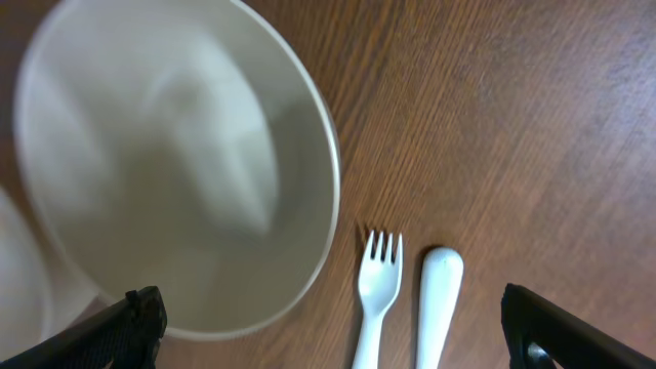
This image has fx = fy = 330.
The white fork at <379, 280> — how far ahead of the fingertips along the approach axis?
Around 8.6 cm to go.

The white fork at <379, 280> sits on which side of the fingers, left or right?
Right!

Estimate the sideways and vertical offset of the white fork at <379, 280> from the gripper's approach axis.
Go 3.2 cm right and 6.5 cm down.

